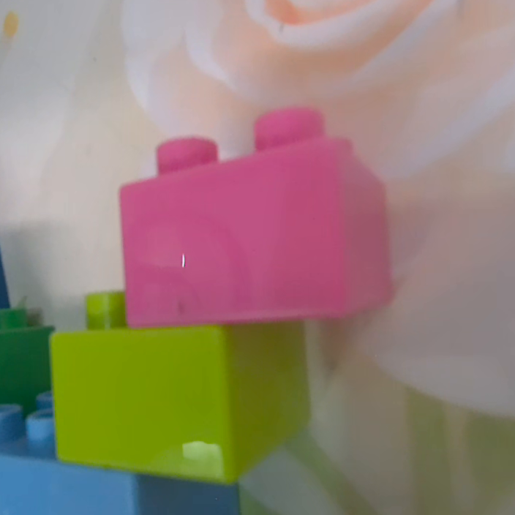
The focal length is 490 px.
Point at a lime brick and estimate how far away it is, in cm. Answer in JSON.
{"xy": [179, 403], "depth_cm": 6.9}
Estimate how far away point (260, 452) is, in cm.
7.2
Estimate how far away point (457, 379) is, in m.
0.079
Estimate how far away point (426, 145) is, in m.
0.080
